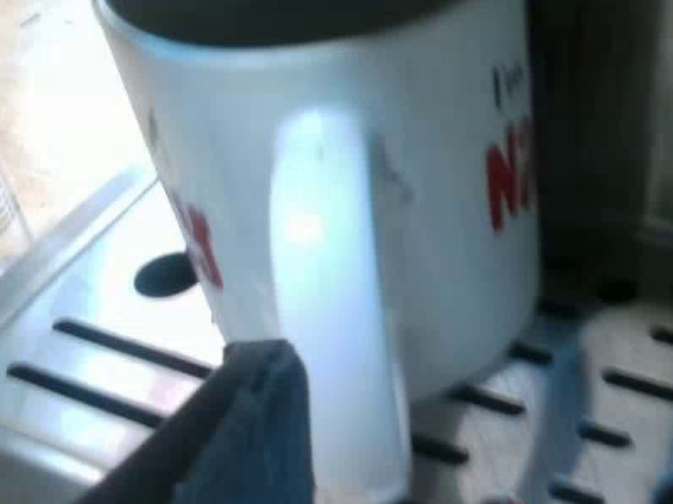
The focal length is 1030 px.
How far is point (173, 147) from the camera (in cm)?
18.9
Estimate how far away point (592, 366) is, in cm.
23.7
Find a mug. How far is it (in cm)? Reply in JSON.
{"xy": [328, 95], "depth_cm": 17.6}
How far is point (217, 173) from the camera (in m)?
0.187
